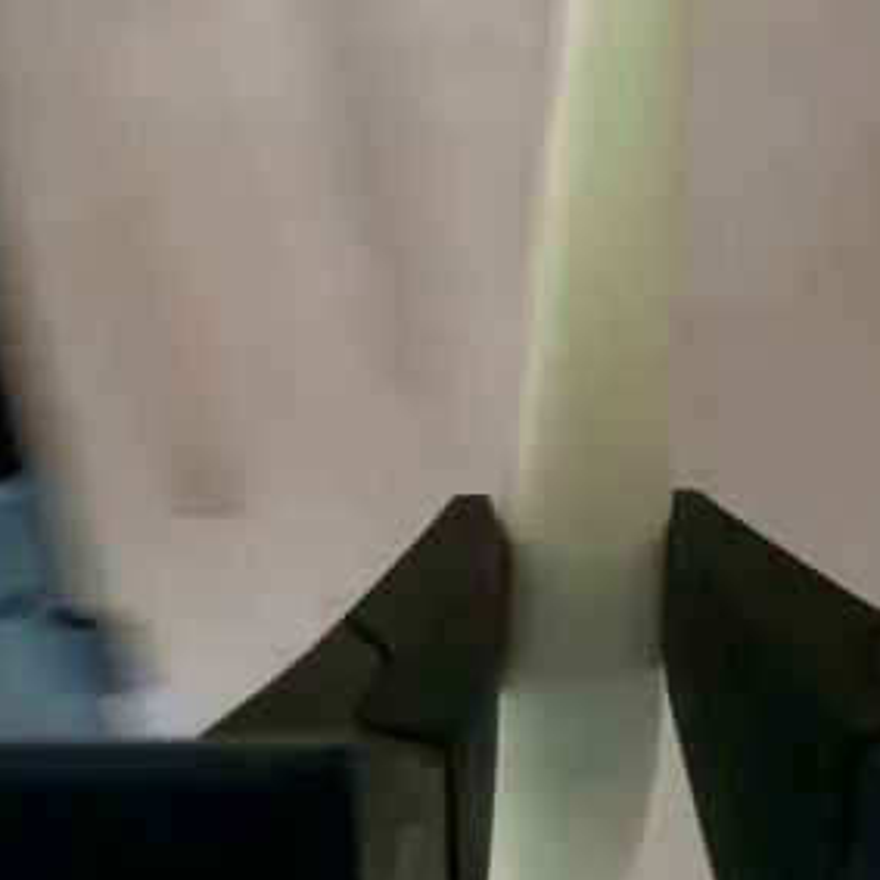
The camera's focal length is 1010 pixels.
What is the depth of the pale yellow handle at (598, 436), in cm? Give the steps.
Real size ≈ 1.4 cm
Edges: (521, 432), (670, 440)
Size in pixels = √((670 - 521)² + (440 - 432)²) = 149 px
Depth = focal length × real size / size in pixels = 1010 × 1.4 / 149 = 9.5 cm
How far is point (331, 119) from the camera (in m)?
0.23
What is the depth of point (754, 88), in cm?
16.9
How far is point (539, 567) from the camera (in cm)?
9.3
